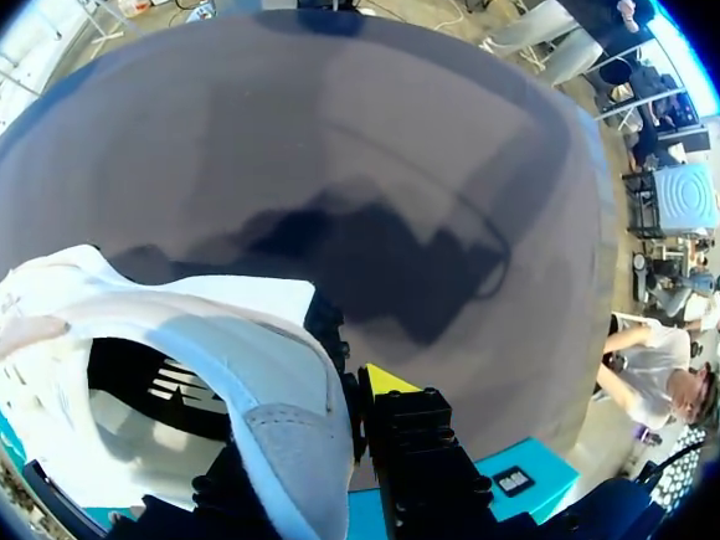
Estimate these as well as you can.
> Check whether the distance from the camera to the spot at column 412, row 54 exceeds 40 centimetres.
No.
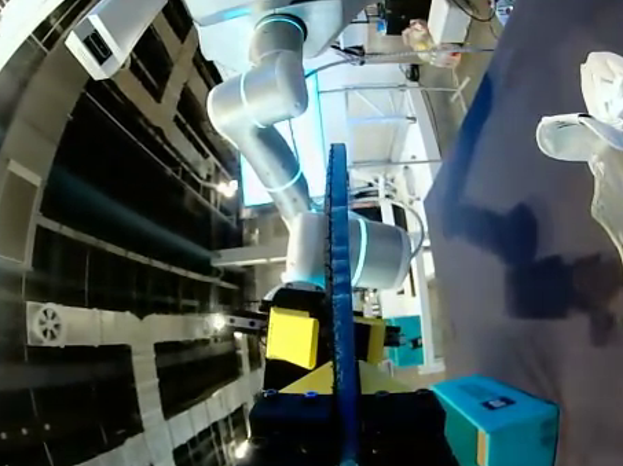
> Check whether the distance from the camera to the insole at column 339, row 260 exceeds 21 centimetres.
No.
